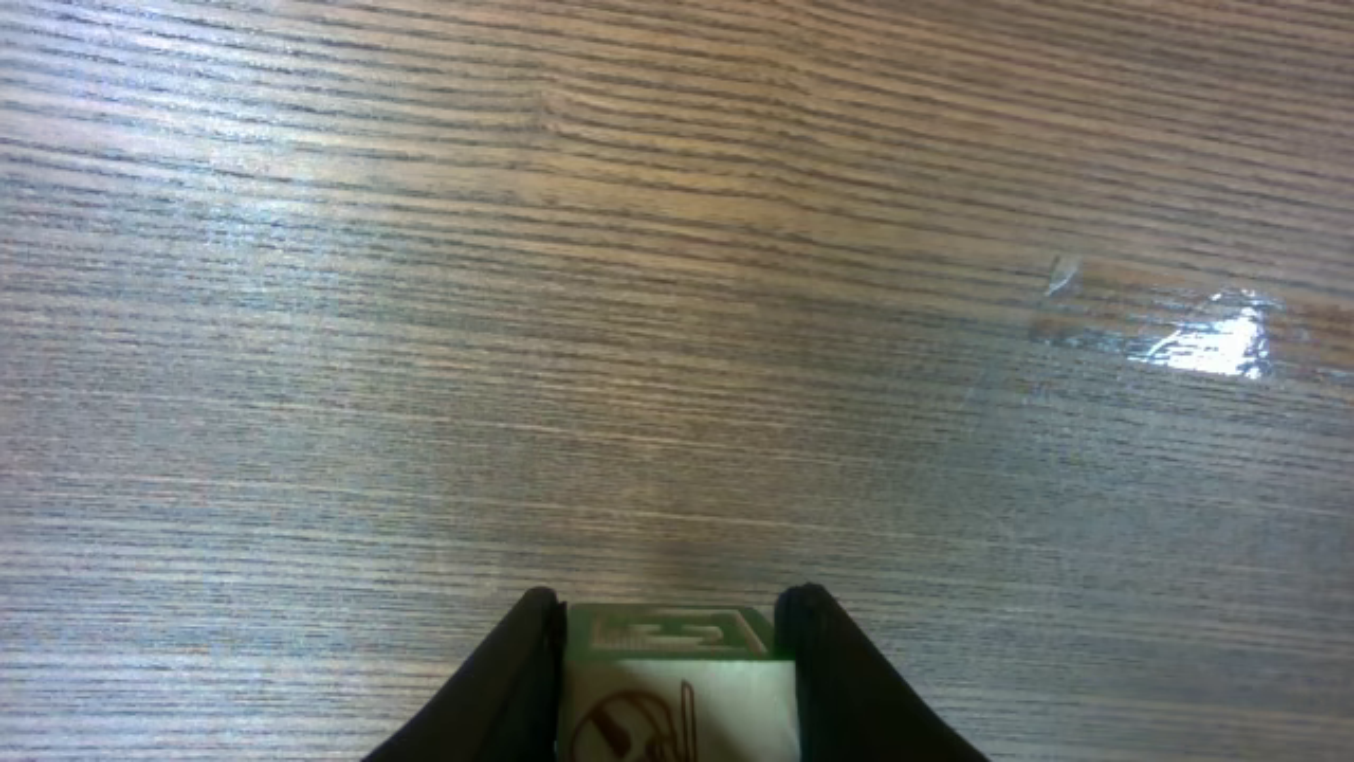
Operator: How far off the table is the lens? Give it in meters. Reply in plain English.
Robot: The lens's height over the table is 0.130 m.
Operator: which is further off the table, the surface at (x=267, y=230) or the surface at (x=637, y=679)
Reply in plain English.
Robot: Of the surface at (x=267, y=230) and the surface at (x=637, y=679), the surface at (x=637, y=679) is higher.
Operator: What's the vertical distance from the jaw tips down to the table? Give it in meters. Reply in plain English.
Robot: The fingertips are 0.040 m off the table.
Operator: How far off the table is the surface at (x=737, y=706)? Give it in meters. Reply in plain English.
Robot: Measured up from the table, the surface at (x=737, y=706) is at 0.056 m.
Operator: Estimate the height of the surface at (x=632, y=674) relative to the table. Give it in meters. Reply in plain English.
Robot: Measured up from the table, the surface at (x=632, y=674) is at 0.055 m.
